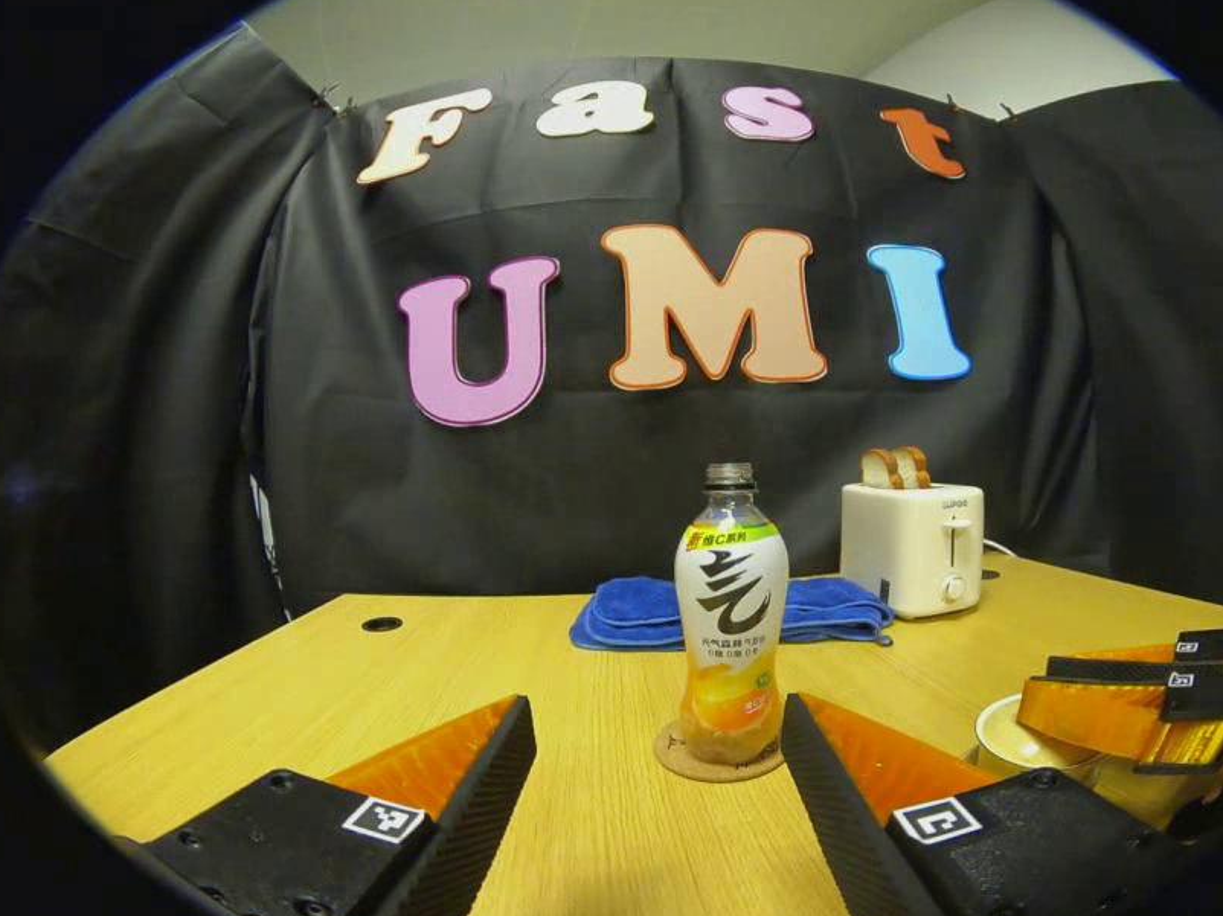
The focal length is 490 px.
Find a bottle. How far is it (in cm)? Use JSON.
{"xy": [734, 567], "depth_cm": 23.3}
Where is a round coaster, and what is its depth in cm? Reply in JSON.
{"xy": [714, 773], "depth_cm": 24.9}
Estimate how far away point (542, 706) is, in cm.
35.5
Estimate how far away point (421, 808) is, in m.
0.08
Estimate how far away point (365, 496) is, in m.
0.68
